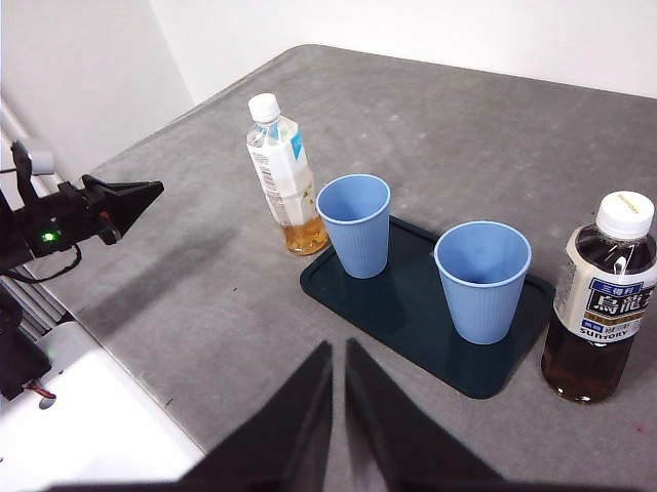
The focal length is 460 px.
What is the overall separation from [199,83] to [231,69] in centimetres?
21.7

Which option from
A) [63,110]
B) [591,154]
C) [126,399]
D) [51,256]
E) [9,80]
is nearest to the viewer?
[126,399]

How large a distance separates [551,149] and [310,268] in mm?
388

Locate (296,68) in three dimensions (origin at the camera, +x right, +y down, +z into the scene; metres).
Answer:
(-0.089, -0.388, 1.019)

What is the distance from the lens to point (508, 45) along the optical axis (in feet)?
2.621

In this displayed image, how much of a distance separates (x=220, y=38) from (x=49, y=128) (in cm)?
57.3

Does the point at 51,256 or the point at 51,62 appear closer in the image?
the point at 51,256

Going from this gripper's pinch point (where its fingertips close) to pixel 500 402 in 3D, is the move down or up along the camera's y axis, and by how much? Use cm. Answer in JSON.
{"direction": "down", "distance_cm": 11.7}

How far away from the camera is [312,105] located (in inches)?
35.02

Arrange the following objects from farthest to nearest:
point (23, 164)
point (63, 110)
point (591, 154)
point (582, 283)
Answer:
point (63, 110)
point (591, 154)
point (23, 164)
point (582, 283)

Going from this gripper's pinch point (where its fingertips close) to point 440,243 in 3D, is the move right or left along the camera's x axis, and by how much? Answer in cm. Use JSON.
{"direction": "right", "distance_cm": 9.7}

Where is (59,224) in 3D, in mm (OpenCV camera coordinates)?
(-286, -20, 479)

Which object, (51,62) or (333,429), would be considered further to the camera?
(51,62)

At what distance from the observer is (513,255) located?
434mm

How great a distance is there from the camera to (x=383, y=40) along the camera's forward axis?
95.7 centimetres

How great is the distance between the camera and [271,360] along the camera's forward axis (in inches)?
20.03

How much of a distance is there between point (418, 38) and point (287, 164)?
0.551 metres

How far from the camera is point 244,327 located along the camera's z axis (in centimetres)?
54.7

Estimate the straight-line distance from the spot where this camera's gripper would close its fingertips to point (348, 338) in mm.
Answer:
393

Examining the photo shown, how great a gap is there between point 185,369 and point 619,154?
0.624 m

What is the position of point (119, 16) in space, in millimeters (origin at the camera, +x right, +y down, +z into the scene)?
(-632, -665, 1354)

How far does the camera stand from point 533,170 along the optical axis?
0.642 metres

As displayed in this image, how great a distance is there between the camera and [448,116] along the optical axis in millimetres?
776

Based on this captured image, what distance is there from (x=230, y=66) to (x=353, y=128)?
715 mm

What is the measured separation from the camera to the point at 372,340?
0.502m

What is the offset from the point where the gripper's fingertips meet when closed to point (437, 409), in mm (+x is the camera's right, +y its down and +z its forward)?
(94, 126, 313)

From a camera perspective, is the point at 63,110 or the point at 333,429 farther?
the point at 63,110
